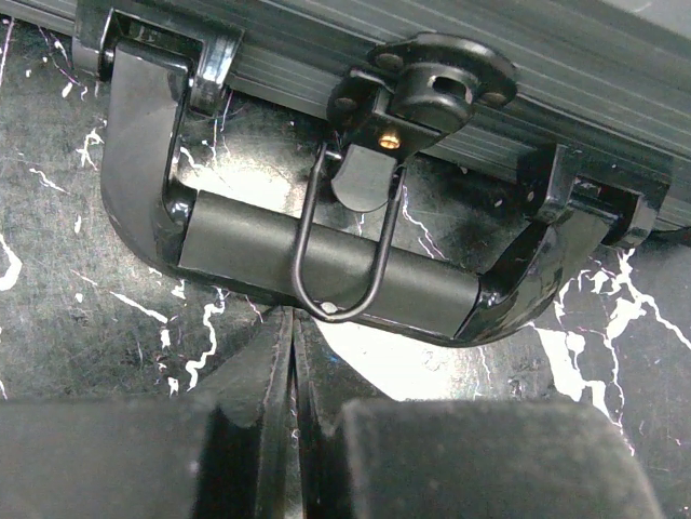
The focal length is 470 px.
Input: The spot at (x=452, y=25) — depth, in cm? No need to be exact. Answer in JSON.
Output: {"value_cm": 9}
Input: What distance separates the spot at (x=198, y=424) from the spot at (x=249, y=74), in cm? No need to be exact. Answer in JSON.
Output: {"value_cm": 11}
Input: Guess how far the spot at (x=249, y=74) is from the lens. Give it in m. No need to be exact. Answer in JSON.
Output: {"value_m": 0.12}
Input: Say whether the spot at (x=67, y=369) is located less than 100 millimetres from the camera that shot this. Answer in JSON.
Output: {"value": false}
